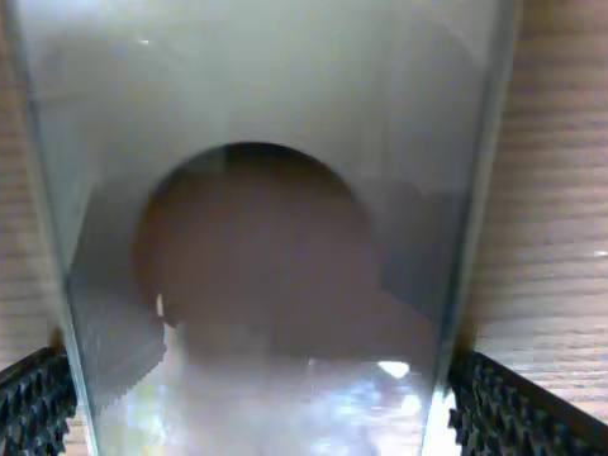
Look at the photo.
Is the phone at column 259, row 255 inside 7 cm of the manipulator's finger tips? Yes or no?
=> Yes
